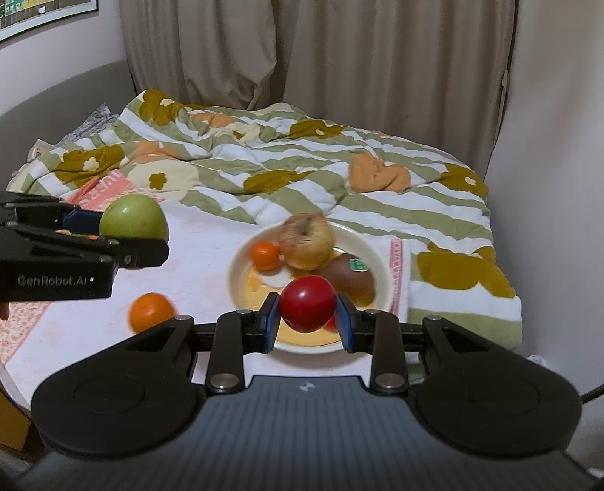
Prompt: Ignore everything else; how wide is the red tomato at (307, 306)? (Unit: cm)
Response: That'd be about 3.0cm.

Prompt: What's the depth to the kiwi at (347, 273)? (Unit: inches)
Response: Its depth is about 12.7in.

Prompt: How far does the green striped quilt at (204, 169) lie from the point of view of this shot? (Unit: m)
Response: 0.872m.

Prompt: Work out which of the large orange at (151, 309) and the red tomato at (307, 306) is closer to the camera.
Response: The closer one is the red tomato.

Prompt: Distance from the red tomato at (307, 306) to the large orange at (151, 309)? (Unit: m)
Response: Around 0.219m.

